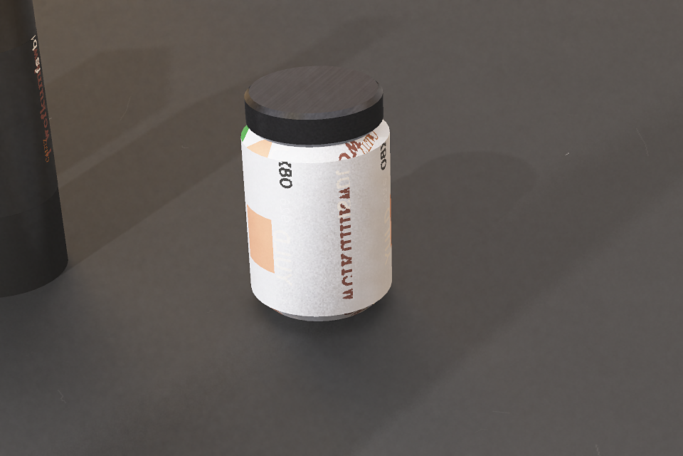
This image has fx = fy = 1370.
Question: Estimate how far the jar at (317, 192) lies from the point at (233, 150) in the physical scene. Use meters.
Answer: 0.21

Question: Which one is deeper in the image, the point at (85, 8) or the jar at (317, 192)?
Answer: point at (85, 8)

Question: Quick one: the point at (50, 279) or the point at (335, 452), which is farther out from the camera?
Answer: point at (50, 279)

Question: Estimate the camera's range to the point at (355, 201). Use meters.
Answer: 0.57

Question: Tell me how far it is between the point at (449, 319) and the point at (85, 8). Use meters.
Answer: 0.51

